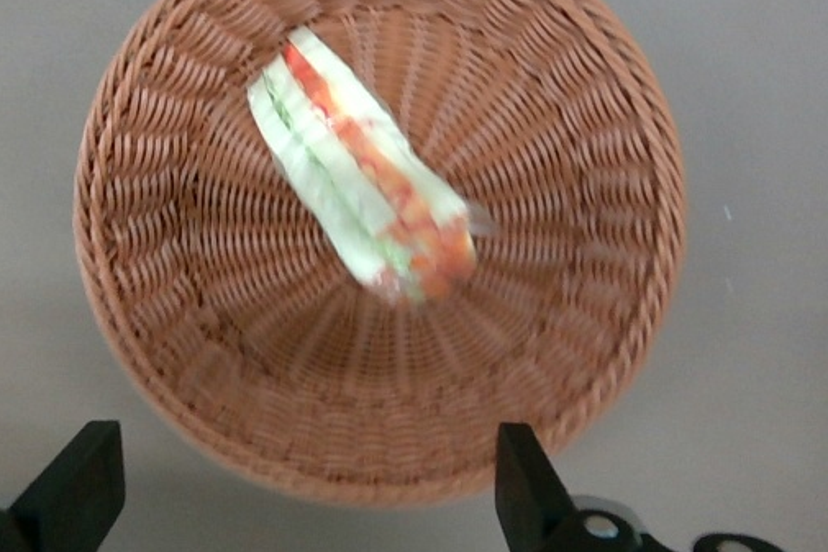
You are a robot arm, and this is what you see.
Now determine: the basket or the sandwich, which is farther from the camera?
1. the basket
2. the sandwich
1

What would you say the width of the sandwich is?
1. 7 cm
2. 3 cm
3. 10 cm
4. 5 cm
4

